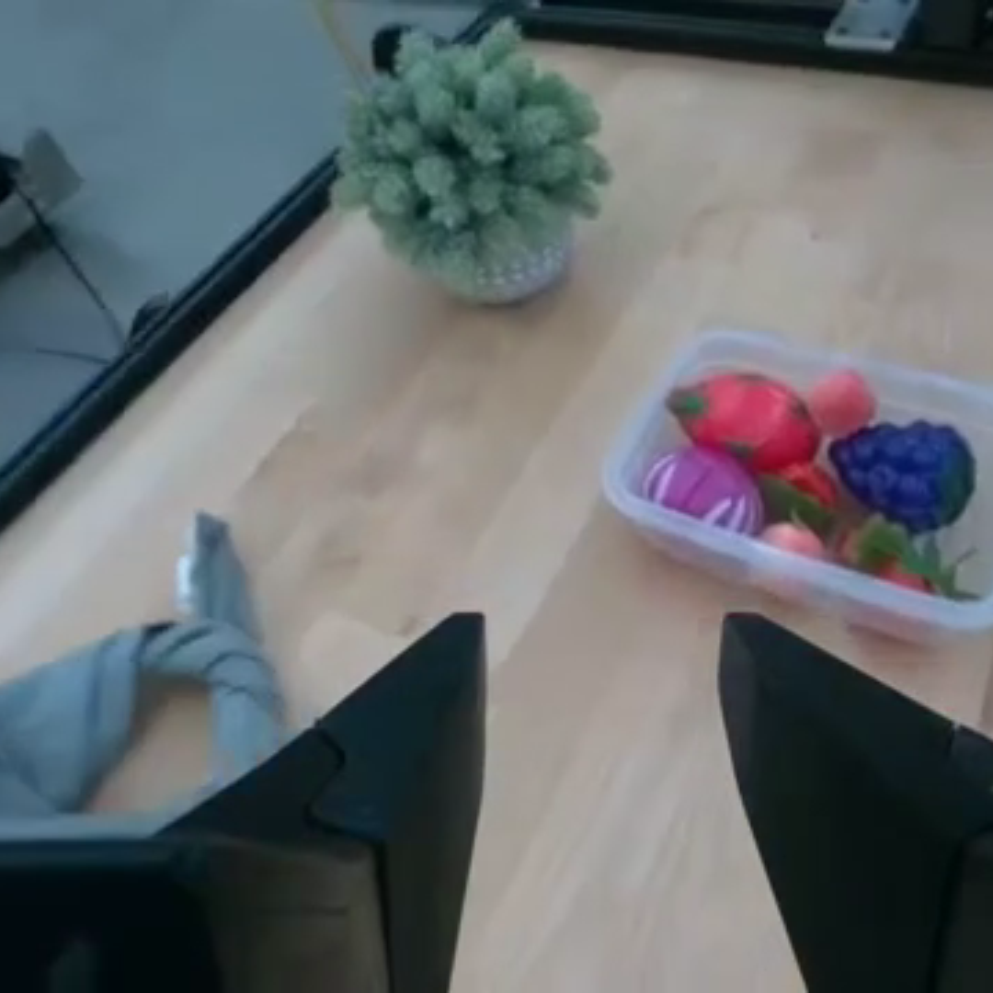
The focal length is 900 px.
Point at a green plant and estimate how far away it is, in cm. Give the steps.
Pixel: (470, 161)
Edge pixels: (385, 75), (556, 239)
Size in the image = sqrt((556 - 385)**2 + (239 - 75)**2) = 237 px
True size ~ 12.4 cm
Distance = focal length * true size / size in the image = 900 * 12.4 / 237 = 47.1 cm
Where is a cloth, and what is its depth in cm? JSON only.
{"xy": [28, 743], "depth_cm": 38.2}
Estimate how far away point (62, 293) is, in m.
2.13
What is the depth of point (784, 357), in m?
0.42
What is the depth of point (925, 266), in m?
0.52
